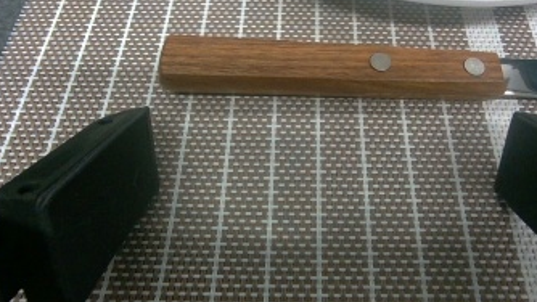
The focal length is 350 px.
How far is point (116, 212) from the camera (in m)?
0.069
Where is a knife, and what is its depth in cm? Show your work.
Position in the image: (229, 66)
Edges: (396, 97), (398, 47)
Apparent span = √((398 − 396)² + (97 − 47)²) = 50 px
Actual span ≈ 1.4 cm
Distance = focal length × actual span ÷ apparent span = 350 × 1.4 ÷ 50 = 9.8 cm
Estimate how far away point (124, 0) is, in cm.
12.3
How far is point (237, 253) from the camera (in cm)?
8.7
